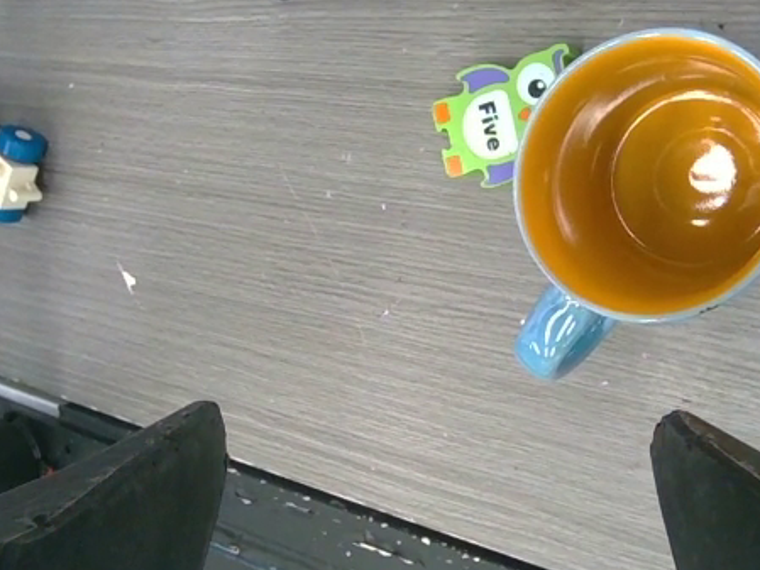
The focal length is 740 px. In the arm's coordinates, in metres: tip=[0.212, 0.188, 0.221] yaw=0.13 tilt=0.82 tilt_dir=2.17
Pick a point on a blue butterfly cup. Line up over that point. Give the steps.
Blue butterfly cup: pixel (567, 325)
Where the gripper would land: (585, 338)
Offset right in the picture ≈ -0.006 m
Offset up in the picture ≈ 0.005 m
Picture right, in the arm's axes = (cos(yaw), sin(yaw)) = (cos(0.13), sin(0.13)) = (0.992, 0.130)
Picture up, in the arm's axes = (-sin(yaw), cos(yaw)) = (-0.130, 0.992)
Move = offset right × picture right + offset up × picture up = -0.006 × (0.992, 0.130) + 0.005 × (-0.130, 0.992) = (-0.007, 0.004) m
New position = tip + move = (0.212, 0.188) + (-0.007, 0.004) = (0.205, 0.192) m
Distance to move = √((-0.007)² + 0.004²) = 0.008 m
Lined up before the move (within 0.02 m)? 0.008 < 0.02, so yes
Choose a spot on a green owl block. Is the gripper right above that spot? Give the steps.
Green owl block: pixel (483, 117)
Where the gripper would land: (585, 338)
Offset right in the picture ≈ -0.072 m
Offset up in the picture ≈ 0.085 m
Picture right, in the arm's axes = (cos(yaw), sin(yaw)) = (cos(0.13), sin(0.13)) = (0.992, 0.130)
Picture up, in the arm's axes = (-sin(yaw), cos(yaw)) = (-0.130, 0.992)
Move = offset right × picture right + offset up × picture up = -0.072 × (0.992, 0.130) + 0.085 × (-0.130, 0.992) = (-0.082, 0.075) m
New position = tip + move = (0.212, 0.188) + (-0.082, 0.075) = (0.130, 0.263) m
Distance to move = √((-0.082)² + 0.075²) = 0.111 m
Lined up (within 0.02 m)? 0.111 ≥ 0.02, so no
